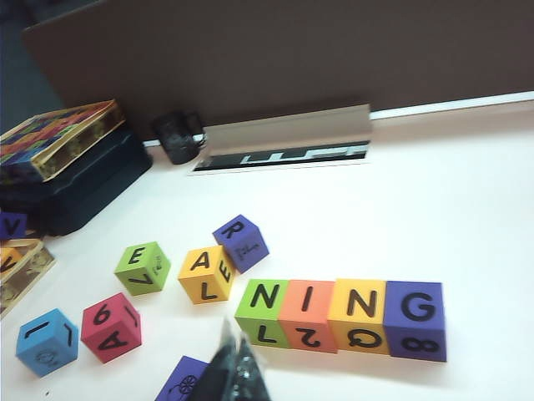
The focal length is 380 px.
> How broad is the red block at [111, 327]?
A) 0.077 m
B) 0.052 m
A)
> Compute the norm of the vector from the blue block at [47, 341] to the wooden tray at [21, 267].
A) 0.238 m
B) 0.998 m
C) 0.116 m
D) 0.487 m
A)
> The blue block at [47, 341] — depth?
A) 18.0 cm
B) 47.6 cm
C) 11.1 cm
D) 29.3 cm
B)
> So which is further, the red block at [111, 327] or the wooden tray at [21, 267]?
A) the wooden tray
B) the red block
A)
